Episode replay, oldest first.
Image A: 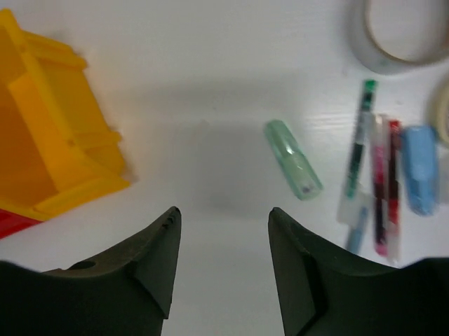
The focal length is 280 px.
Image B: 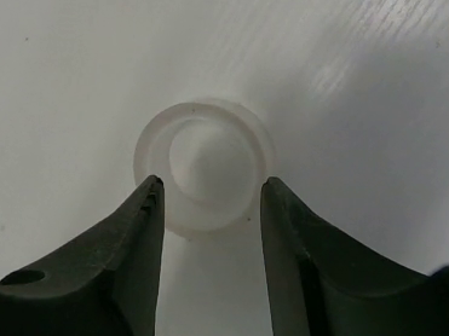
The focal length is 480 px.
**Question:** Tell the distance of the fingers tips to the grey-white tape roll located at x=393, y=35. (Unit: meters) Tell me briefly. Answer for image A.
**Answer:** Something like 0.22 meters.

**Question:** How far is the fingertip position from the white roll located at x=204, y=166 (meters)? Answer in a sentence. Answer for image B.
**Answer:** I estimate 0.04 meters.

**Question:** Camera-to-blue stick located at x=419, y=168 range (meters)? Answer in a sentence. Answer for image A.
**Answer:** I'd say 0.25 meters.

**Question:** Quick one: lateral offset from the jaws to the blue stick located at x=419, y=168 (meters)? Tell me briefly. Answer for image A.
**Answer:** 0.18 meters right, roughly.

